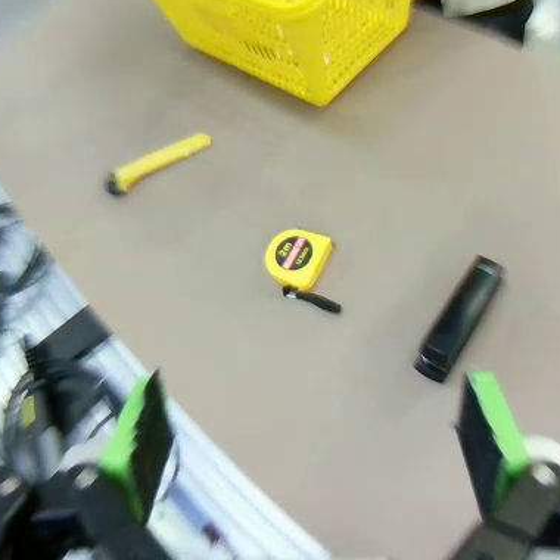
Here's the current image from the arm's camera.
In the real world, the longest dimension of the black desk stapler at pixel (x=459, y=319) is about 4.8 inches.
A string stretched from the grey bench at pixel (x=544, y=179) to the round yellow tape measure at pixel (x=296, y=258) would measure 11.0 inches.
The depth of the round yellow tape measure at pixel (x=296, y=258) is 20.9 inches.
